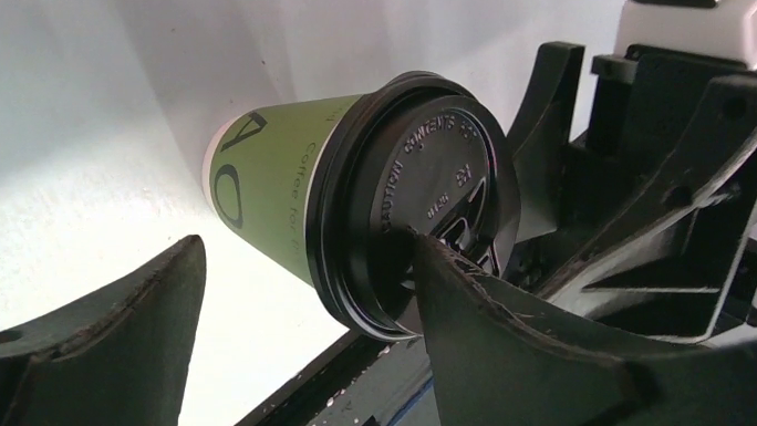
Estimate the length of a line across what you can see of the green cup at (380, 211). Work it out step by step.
True size ≈ 9.9 cm
Opposite edges: (250, 243), (515, 179)
Size in the image = sqrt((515 - 250)^2 + (243 - 179)^2) = 273 px
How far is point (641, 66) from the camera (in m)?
0.196
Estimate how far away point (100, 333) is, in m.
0.077
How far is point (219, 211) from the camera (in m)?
0.214
